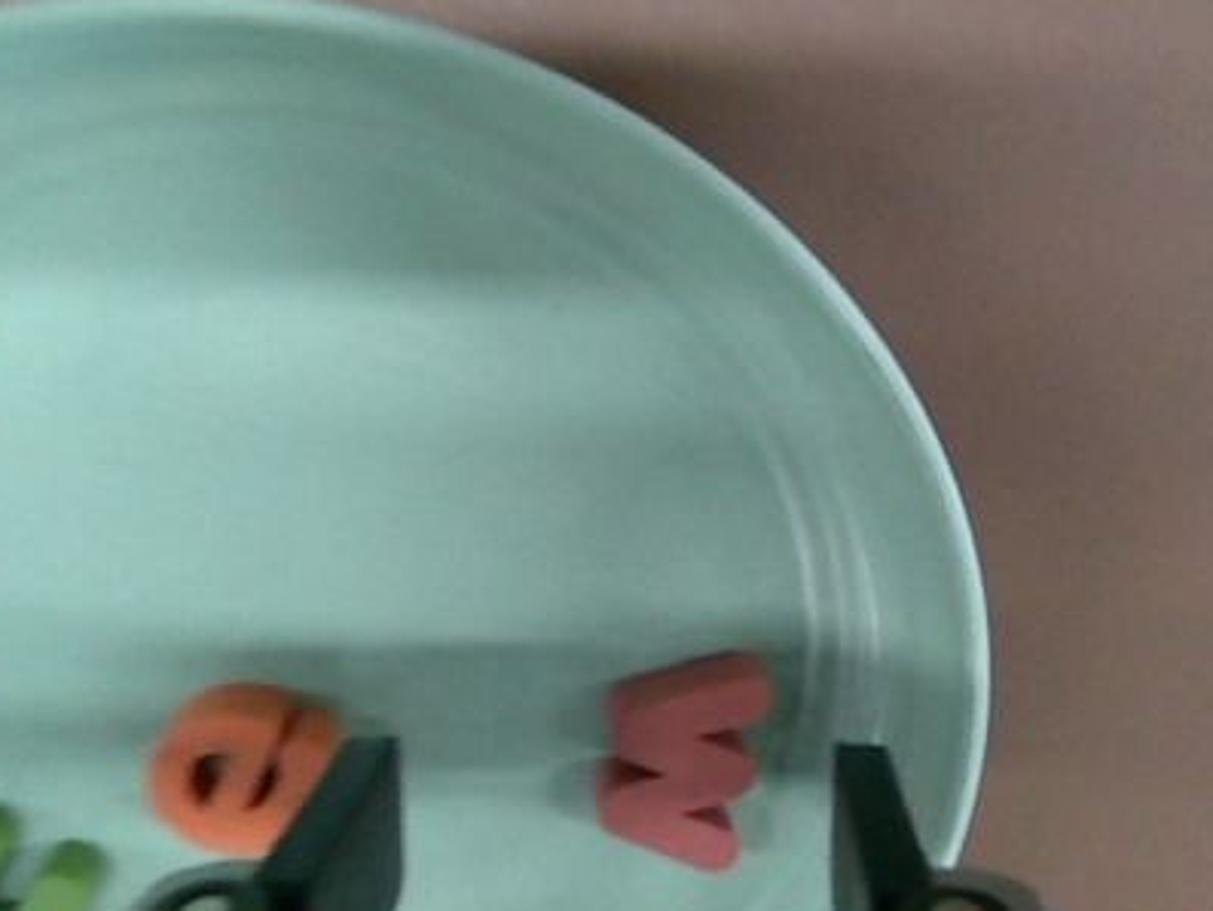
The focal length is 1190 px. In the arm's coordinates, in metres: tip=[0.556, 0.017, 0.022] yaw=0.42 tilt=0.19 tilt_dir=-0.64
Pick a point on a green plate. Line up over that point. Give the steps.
Green plate: pixel (328, 402)
Spot straight below the gripper: (619, 734)
Offset right in the picture ≈ -0.040 m
Offset up in the picture ≈ 0.053 m
Picture right, in the arm's axes = (cos(yaw), sin(yaw)) = (cos(0.42), sin(0.42)) = (0.913, 0.408)
Picture up, in the arm's axes = (-sin(yaw), cos(yaw)) = (-0.408, 0.913)
Move = offset right × picture right + offset up × picture up = -0.040 × (0.913, 0.408) + 0.053 × (-0.408, 0.913) = (-0.058, 0.032) m
Goal = tip + move = (0.556, 0.017) + (-0.058, 0.032) = (0.498, 0.049) m
Length of the move = √((-0.058)² + 0.032²) = 0.066 m
Lined up before moving (within 0.02 m)? 0.066 ≥ 0.02, so no
